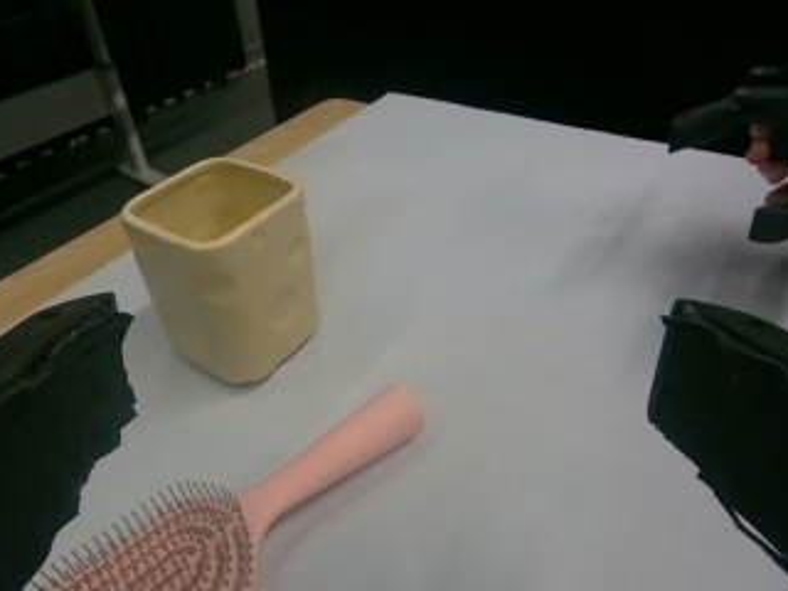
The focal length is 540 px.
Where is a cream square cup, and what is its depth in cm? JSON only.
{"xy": [215, 309], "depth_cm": 28.7}
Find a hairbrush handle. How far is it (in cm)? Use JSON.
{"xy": [382, 424], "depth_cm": 27.8}
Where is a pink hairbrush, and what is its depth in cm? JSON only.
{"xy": [183, 547], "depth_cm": 23.8}
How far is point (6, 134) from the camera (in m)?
1.594
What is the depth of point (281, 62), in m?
1.068
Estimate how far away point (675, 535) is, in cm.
24.9
